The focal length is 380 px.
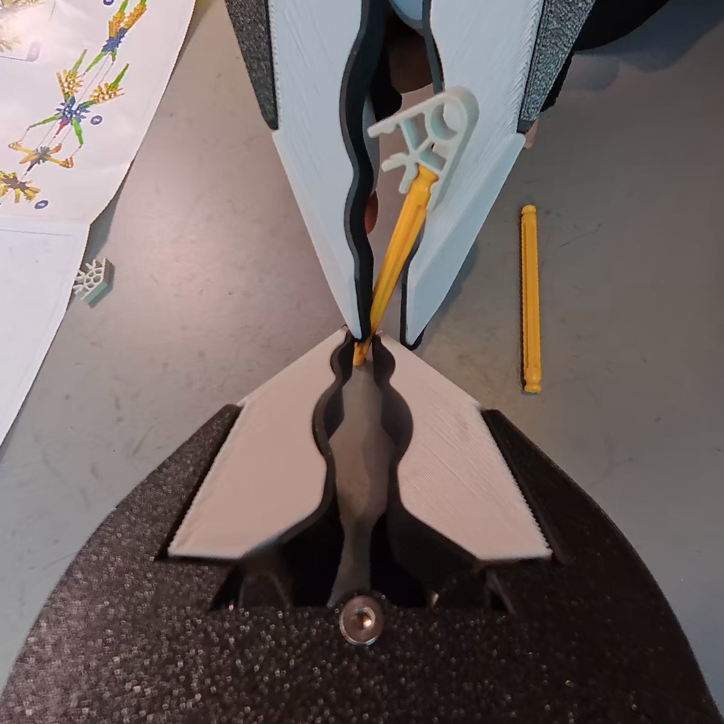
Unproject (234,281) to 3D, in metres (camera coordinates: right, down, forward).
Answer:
(-0.059, -0.037, 0.181)

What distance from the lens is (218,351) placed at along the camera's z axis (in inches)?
6.66

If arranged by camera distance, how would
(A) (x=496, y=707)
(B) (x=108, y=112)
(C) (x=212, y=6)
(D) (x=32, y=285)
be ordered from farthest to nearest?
(C) (x=212, y=6), (B) (x=108, y=112), (D) (x=32, y=285), (A) (x=496, y=707)

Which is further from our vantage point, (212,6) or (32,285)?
(212,6)

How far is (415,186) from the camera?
0.102 metres

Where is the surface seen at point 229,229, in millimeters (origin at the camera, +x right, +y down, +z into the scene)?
(-64, -64, 192)

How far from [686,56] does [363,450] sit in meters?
0.264

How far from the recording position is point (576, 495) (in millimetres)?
73

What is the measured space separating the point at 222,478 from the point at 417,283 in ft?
0.244

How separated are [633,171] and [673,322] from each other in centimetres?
7.8

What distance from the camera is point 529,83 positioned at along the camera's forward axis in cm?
9.1

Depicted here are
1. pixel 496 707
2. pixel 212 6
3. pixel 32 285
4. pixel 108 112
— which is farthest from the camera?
pixel 212 6

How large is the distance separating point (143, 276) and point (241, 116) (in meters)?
0.106

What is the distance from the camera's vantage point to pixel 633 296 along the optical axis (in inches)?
6.33

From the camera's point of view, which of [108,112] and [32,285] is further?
[108,112]

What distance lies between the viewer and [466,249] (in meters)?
0.113

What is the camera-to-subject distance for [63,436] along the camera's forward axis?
16.1 centimetres

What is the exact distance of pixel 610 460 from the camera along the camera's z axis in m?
0.139

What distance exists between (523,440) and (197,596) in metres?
0.070

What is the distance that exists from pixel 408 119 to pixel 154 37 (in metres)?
0.246

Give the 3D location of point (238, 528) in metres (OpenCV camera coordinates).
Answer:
(-0.022, 0.030, 0.067)

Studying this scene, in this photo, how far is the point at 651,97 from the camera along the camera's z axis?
19.7 cm

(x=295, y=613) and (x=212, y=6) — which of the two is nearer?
(x=295, y=613)
